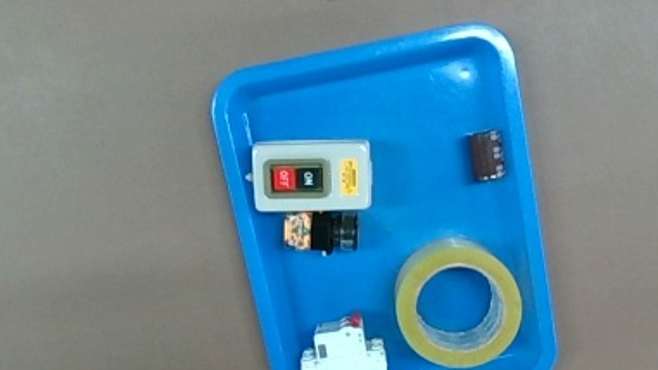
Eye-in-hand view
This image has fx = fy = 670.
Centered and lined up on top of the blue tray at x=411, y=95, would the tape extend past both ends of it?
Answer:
No.
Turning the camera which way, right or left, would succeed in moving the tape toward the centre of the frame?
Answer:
Right.
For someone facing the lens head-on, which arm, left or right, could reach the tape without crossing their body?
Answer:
Left.
